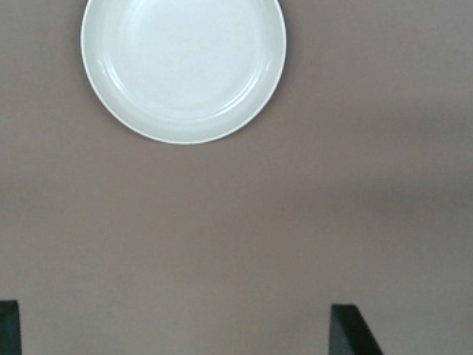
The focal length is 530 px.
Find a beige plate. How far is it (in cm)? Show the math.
Pixel: (183, 41)
Edge pixels: (81, 41), (286, 41)
Apparent size = 286 - 81 = 205 px
True size ≈ 20.0 cm
Depth = focal length * true size / apparent size = 530 * 20.0 / 205 = 51.7 cm
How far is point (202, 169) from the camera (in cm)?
56.7
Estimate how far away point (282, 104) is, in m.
0.55
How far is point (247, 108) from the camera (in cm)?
53.3
